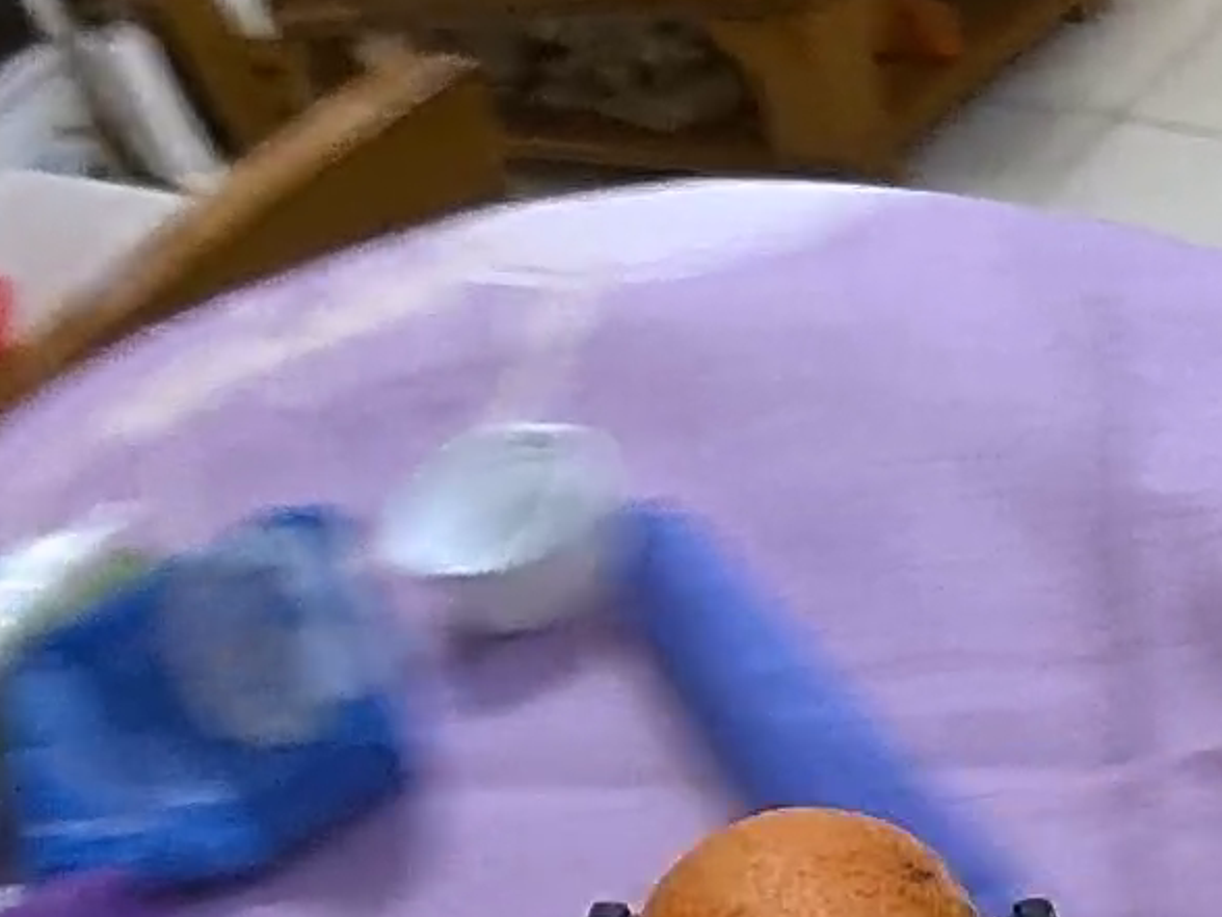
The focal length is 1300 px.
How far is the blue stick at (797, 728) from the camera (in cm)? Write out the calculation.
Physical size ≈ 2.4 cm
Edges: (728, 791), (850, 680)
Size in the image = √((850 − 728)² + (791 − 680)²) = 165 px
Depth = focal length × physical size / size in the image = 1300 × 2.4 / 165 = 18.9 cm
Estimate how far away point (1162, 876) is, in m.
0.156
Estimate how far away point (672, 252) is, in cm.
28.9
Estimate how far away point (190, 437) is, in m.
0.302
